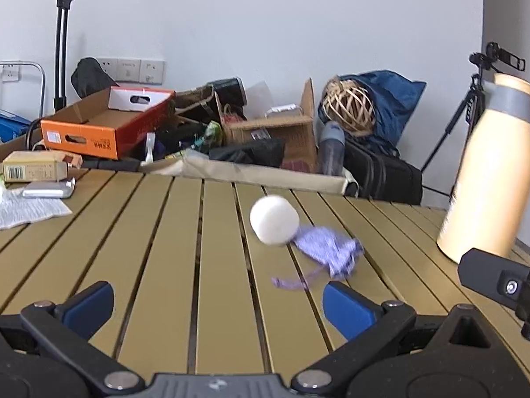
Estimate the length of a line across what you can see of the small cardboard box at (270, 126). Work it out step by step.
Real span ~ 23.9 cm
Opposite edges: (223, 129), (312, 124)
Span in the image = sqrt((312 - 223)**2 + (129 - 124)**2) = 89 px
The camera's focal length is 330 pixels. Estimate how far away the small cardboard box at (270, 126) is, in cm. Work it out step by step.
Depth = focal length * real span / span in the image = 330 * 23.9 / 89 = 88.6 cm
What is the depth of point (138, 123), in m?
0.75
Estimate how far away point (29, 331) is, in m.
0.08
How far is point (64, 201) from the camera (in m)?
0.50
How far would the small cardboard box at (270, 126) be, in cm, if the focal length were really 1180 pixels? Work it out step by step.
Depth = focal length * real span / span in the image = 1180 * 23.9 / 89 = 316.9 cm
